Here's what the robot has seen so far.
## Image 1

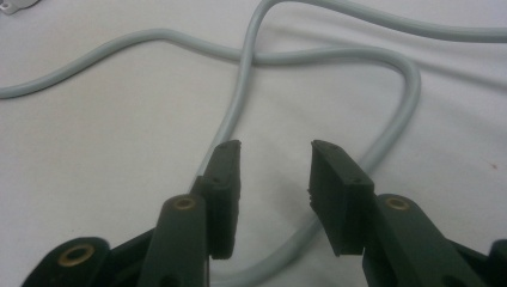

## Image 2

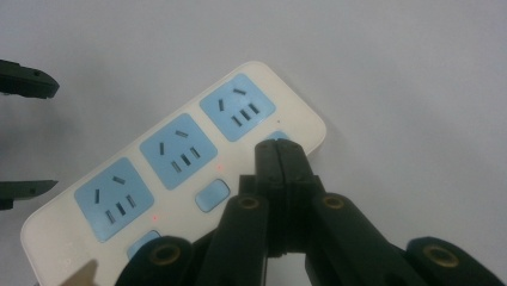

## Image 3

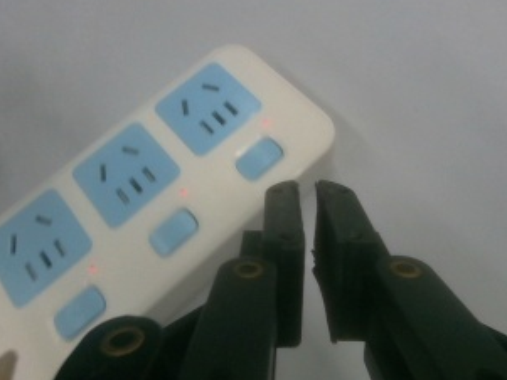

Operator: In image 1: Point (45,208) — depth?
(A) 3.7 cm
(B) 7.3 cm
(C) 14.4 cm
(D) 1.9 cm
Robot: C
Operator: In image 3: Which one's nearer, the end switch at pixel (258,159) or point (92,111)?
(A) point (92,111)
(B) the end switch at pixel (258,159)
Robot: B
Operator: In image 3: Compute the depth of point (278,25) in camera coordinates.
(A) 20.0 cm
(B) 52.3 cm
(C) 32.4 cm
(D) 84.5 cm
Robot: A
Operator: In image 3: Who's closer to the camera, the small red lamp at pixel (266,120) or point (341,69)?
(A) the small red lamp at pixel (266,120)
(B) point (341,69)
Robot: A
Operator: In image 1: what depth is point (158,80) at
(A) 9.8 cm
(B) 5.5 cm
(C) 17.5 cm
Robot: C
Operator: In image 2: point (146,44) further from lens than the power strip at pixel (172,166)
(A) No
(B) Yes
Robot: B
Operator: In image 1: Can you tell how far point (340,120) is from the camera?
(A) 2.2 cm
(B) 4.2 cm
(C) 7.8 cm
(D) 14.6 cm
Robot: D
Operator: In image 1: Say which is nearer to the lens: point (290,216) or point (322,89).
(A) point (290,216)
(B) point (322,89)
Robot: A
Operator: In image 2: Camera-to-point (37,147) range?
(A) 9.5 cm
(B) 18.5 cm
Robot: B
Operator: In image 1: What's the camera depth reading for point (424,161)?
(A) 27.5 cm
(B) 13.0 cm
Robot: B
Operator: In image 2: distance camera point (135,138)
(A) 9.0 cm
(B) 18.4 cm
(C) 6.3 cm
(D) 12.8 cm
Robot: B
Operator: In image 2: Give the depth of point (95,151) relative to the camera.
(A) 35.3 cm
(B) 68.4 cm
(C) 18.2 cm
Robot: C
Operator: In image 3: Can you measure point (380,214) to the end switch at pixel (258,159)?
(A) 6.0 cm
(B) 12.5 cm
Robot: A
